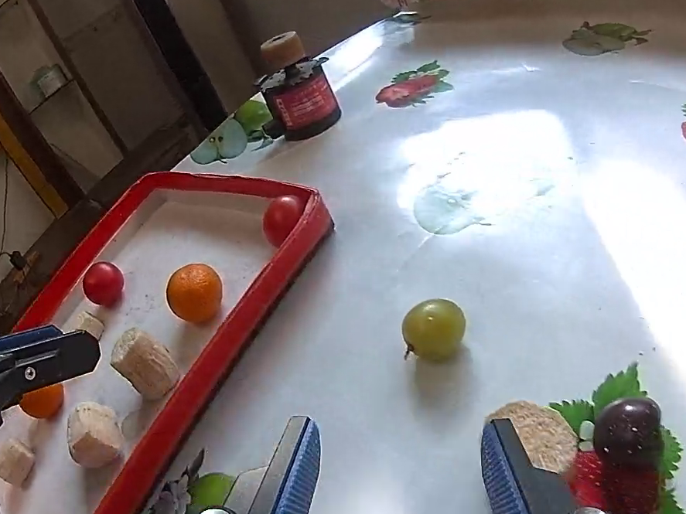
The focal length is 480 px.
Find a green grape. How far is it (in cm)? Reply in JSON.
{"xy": [433, 328], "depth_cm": 19.8}
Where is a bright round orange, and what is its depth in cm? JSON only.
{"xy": [192, 293], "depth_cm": 25.3}
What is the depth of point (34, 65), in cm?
133.4
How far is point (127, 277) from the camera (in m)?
0.326
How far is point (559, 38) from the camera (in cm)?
39.9
